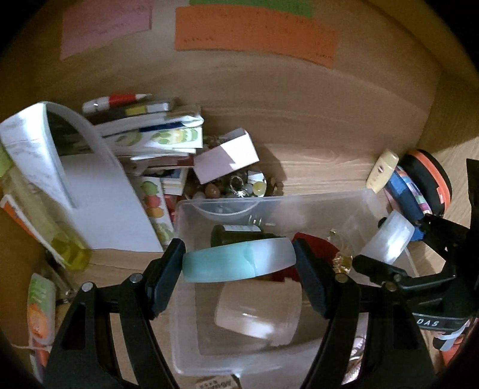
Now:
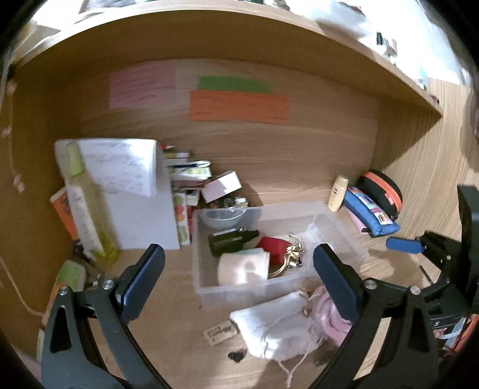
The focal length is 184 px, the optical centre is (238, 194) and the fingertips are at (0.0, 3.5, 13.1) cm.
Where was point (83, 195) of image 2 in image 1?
[15, 202]
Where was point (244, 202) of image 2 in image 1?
[261, 181]
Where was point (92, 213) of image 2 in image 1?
[34, 218]
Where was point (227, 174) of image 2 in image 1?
[236, 137]
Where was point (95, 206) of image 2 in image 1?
[37, 209]
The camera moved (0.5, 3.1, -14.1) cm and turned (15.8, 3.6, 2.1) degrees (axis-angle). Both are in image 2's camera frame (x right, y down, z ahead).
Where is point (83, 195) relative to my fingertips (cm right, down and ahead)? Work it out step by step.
Same point in image 1: (15, 202)
Lens distortion: too large to triangulate
Estimated depth ≈ 19.5 cm
Right of the camera ≈ -22.4 cm
Down from the camera ≈ 0.2 cm
From the fingertips = (right, down, depth) - fingertips = (-22.4, 0.2, 19.5) - (0.0, 3.5, 13.1) = (-22.4, -3.3, 6.4) cm
Between the fingers? no
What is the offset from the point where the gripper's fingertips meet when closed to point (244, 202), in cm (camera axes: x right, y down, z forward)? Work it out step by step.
Same point in image 1: (261, 181)
Lens distortion: small
Corrected for the turn = (261, 181) rotated by (-15.8, -3.6, -2.1) degrees = (250, 232)
Parallax in y = 232 - 202 = 30 px
Pixels from centre = 232 - 194 = 38 px
Depth = (focal length * move down - pixels from centre * move ahead) / parallax = (184 * 3.1 - 38 * (-14.1)) / 30 = (570.4 - (-535.8)) / 30 = 1106.2 / 30 = 36.9 cm
Right of the camera = (x - centre x) * depth / focal length = (244 - 238) * 36.9 / 184 = 1.2 cm
Down from the camera = (y - centre y) * depth / focal length = (202 - 194) * 36.9 / 184 = 1.6 cm
From the fingertips = (right, down, depth) - fingertips = (1.2, 1.6, 36.9) - (0.0, 3.5, 13.1) = (1.2, -1.9, 23.8) cm
Between the fingers? no
